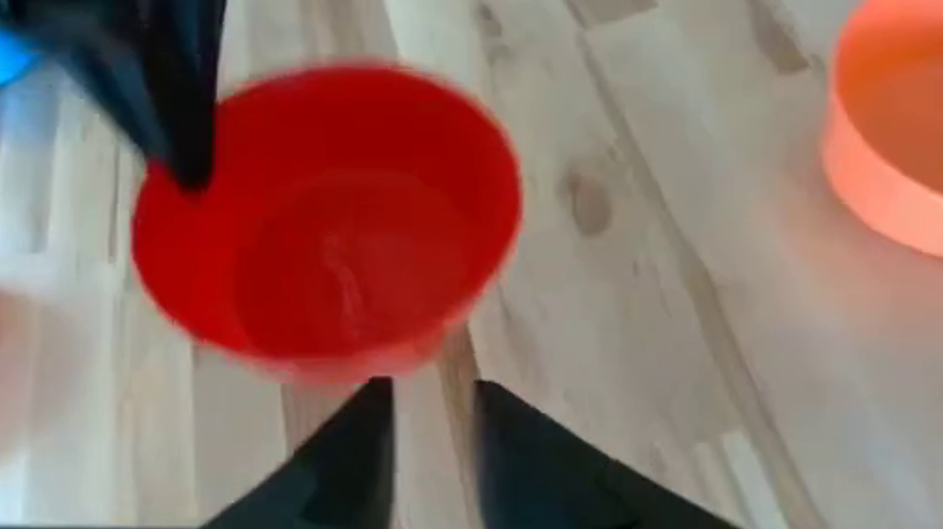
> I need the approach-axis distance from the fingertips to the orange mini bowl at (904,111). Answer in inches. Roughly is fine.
7 in
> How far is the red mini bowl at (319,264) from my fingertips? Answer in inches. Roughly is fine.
5 in
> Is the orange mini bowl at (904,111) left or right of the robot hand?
right
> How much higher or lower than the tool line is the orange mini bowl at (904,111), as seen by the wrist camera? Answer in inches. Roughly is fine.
2 in up
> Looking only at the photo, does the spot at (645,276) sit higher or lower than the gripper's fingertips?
higher
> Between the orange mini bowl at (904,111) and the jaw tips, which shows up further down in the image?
the jaw tips
